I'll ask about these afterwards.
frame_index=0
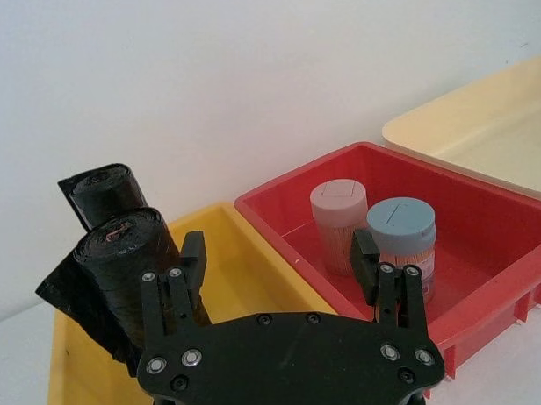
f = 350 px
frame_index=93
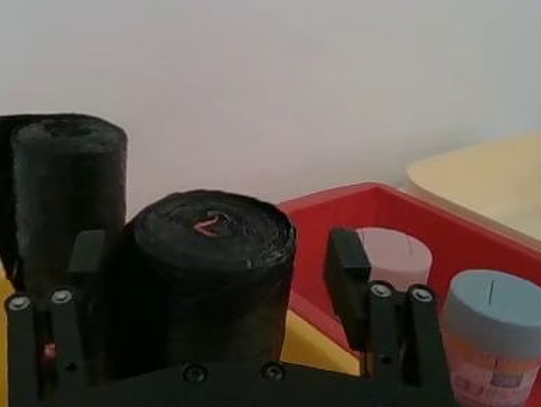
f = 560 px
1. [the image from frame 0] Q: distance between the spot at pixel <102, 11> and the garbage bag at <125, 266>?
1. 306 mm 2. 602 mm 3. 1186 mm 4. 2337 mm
1
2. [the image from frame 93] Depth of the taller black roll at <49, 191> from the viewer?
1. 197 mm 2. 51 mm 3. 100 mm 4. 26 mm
1
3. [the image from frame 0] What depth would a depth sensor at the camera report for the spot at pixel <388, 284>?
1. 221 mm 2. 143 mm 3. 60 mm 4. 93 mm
2
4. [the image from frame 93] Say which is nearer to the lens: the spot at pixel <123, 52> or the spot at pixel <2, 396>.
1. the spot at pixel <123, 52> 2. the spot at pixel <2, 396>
2
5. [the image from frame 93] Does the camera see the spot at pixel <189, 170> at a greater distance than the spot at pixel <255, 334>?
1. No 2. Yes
2
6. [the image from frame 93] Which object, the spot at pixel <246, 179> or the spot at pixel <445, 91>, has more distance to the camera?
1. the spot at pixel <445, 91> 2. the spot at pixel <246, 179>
1
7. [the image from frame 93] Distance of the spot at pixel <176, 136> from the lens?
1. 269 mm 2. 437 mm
2
